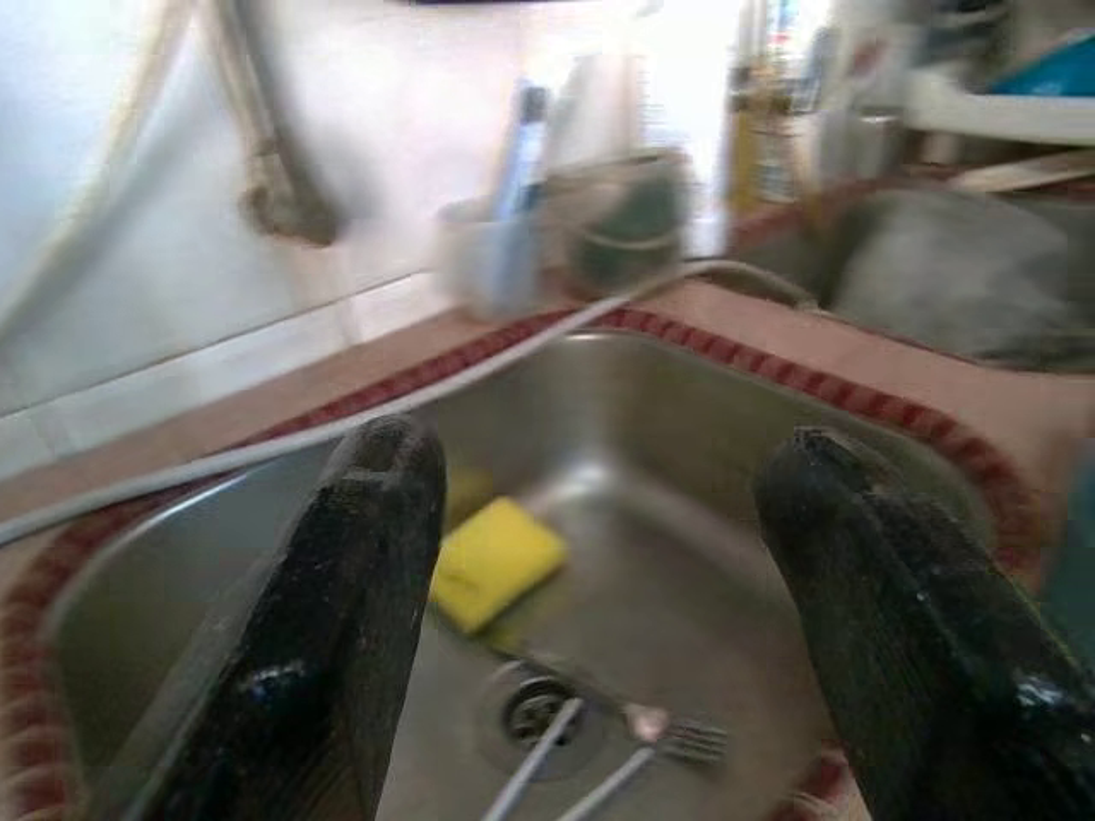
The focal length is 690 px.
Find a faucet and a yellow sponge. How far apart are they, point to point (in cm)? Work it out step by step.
Faucet: at (286, 206), depth ≈ 38.2 cm
Yellow sponge: at (500, 555), depth ≈ 49.3 cm
Difference in the image plane ≈ 24.5 cm
Depth difference = 49.3 - 38.2 = 11.1 cm
Straight-line distance = √(difference in the image plane² + depth difference²) = √(24.5² + 11.1²) = 26.9 cm
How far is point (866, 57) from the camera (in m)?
0.731
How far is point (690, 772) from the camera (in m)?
0.384
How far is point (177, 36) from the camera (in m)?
0.369
